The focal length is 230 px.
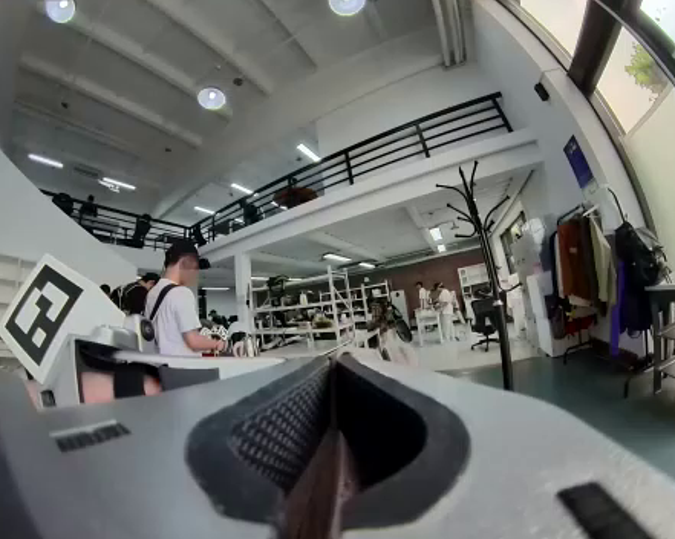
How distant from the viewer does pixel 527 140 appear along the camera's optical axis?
7.136ft

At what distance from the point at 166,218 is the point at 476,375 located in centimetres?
1020.4

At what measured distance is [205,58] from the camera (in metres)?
3.212

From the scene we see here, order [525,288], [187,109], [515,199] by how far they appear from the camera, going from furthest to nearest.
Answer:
1. [187,109]
2. [515,199]
3. [525,288]

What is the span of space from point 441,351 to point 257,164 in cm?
635.6

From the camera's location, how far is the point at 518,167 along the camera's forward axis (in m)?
2.338

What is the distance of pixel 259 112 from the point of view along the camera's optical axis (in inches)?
187.60

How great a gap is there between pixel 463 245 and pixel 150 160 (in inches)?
398.99

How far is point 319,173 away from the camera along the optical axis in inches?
156.85

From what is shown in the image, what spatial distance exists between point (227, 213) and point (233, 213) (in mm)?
277

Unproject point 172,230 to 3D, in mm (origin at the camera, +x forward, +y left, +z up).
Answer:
(5956, 4931, 1065)

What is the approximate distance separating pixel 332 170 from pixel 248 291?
2892 mm

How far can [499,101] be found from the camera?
2.571 m

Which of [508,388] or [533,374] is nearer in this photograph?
[508,388]

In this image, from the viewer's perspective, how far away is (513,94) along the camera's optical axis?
6.941 ft

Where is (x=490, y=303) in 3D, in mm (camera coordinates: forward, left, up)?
(4083, -2970, -725)

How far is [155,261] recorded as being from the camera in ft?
16.513

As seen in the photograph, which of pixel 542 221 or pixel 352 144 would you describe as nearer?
pixel 542 221

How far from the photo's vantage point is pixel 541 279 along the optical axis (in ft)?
7.354

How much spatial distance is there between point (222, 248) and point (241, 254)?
64.4cm

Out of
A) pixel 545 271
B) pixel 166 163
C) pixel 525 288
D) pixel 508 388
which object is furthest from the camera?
pixel 166 163

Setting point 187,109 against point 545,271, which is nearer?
point 545,271

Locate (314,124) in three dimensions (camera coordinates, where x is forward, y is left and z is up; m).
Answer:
(4.360, 0.486, 3.078)
